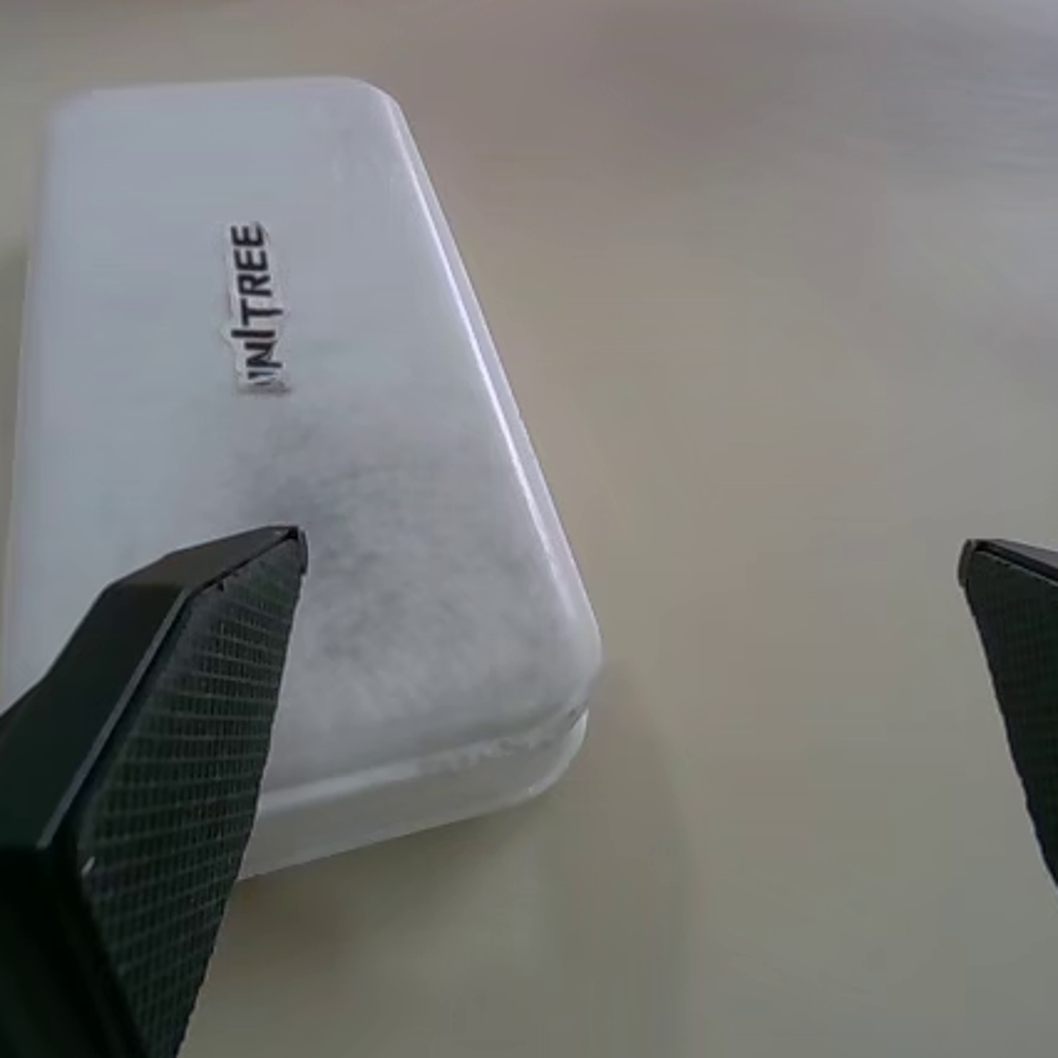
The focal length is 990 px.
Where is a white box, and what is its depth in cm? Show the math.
Position in the image: (185, 418)
Edge pixels: (11, 527), (510, 393)
Apparent size = √((510 − 11)² + (527 − 393)²) = 517 px
Physical size ≈ 7.1 cm
Distance from the camera = focal length × physical size / apparent size = 990 × 7.1 / 517 = 13.6 cm
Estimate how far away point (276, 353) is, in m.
0.15
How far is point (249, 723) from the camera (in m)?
0.09
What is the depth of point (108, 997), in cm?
6.1
